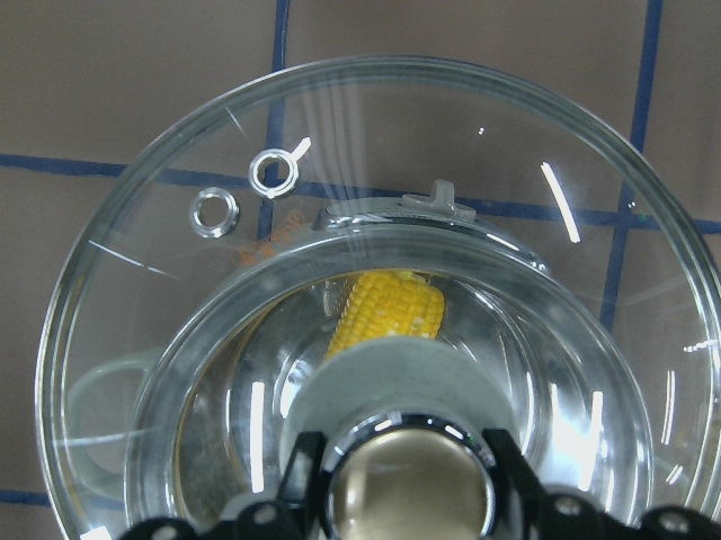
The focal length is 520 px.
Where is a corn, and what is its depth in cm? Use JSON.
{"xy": [391, 303], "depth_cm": 26.3}
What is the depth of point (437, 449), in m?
0.125
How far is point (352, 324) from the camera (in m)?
0.271
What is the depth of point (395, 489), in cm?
12.4
